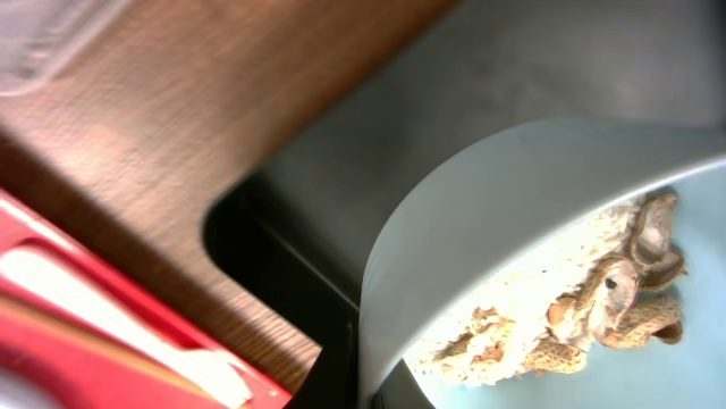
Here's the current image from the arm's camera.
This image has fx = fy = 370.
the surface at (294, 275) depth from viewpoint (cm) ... 20
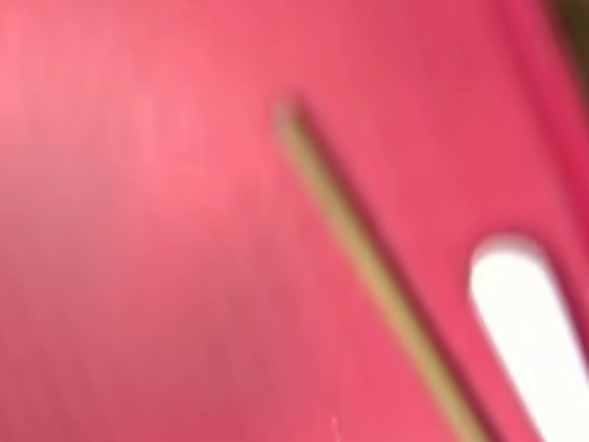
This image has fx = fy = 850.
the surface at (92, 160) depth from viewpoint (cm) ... 30
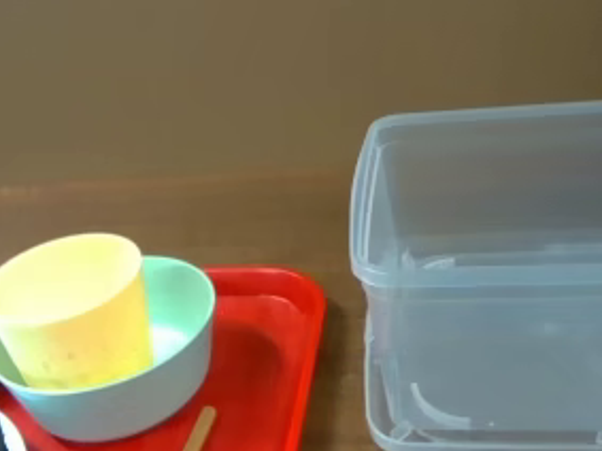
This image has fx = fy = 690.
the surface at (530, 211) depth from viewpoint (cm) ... 44
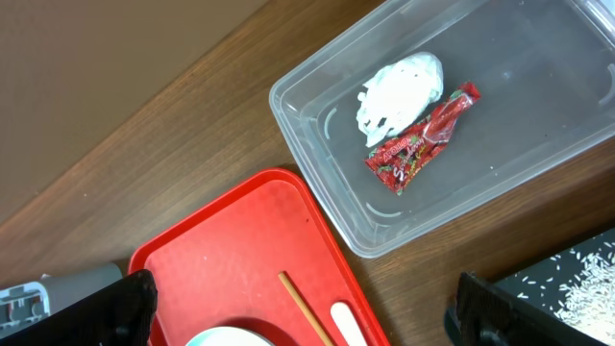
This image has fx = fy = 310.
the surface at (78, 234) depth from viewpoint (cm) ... 50
